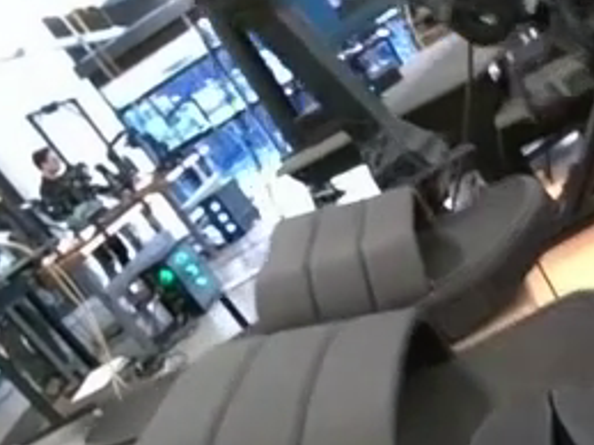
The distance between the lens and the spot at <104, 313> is 527.5 cm.
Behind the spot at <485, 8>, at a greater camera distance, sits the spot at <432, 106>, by 46.6 cm.
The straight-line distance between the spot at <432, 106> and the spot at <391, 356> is 92.3 cm.
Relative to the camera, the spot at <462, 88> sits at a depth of 105.3 cm.
